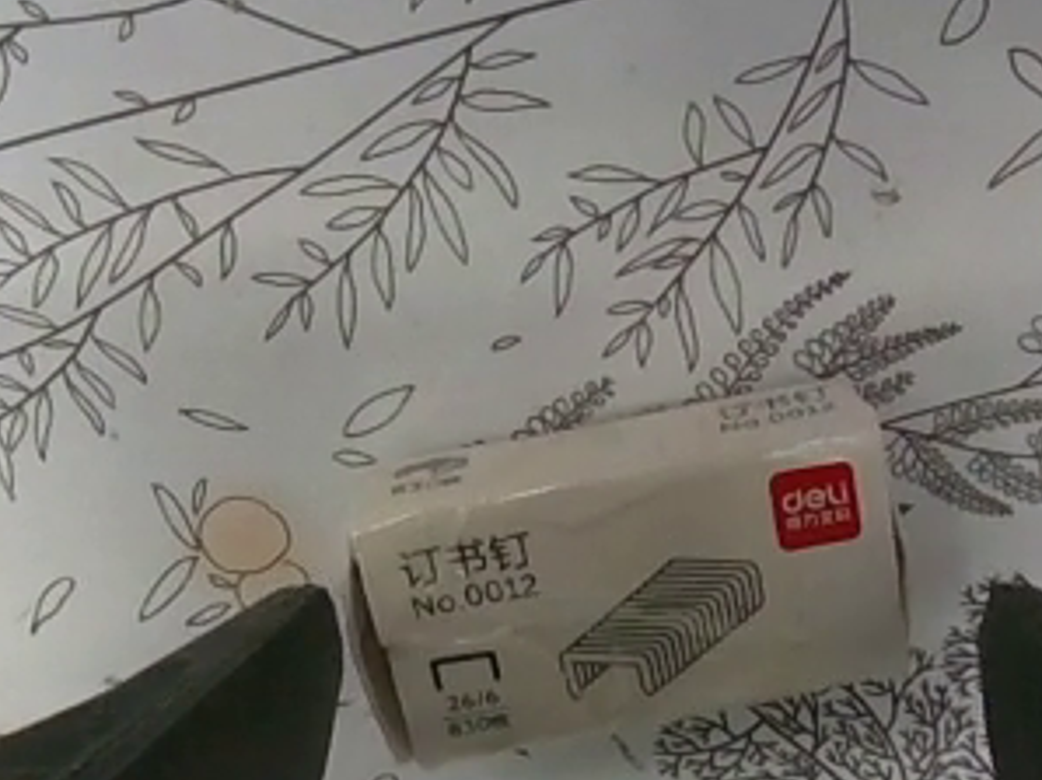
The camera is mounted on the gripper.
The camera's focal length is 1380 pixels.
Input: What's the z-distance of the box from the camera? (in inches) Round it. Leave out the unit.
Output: 5
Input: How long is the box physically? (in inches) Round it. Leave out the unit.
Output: 2
